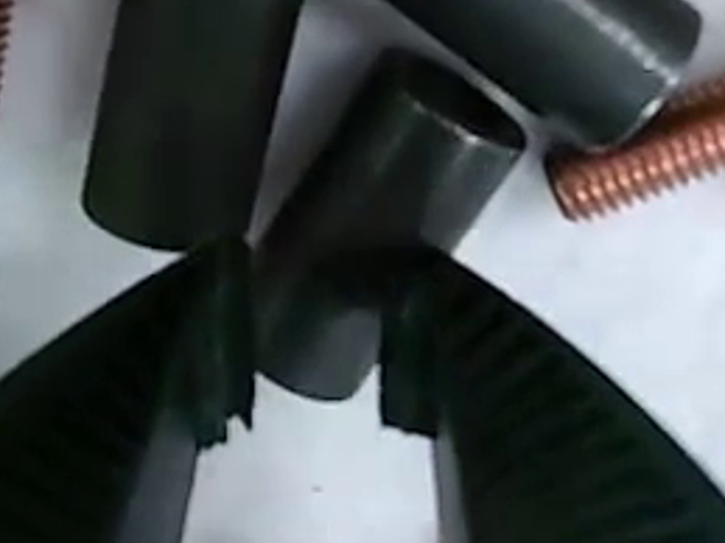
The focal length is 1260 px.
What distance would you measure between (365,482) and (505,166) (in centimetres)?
4.6

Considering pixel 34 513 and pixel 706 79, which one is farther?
pixel 706 79

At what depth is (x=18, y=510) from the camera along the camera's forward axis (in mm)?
95

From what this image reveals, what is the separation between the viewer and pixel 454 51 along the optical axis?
12.4 cm

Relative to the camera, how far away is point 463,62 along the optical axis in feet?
0.441

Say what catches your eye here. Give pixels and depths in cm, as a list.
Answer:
- sleeve [384, 211]: 12.9 cm

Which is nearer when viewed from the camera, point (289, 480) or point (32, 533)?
point (32, 533)

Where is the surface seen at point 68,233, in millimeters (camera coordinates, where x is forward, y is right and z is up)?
(145, -34, 4)

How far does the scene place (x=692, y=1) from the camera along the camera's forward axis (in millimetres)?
131

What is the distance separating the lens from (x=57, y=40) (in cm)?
13.7

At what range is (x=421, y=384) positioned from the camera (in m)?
0.127

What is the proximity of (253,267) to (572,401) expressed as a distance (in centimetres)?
4.1

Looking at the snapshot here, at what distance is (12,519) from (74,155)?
0.057 metres

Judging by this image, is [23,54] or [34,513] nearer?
[34,513]

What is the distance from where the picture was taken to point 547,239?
141 mm

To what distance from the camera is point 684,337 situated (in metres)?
0.144

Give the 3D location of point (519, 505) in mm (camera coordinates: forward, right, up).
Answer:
(101, 12, -18)
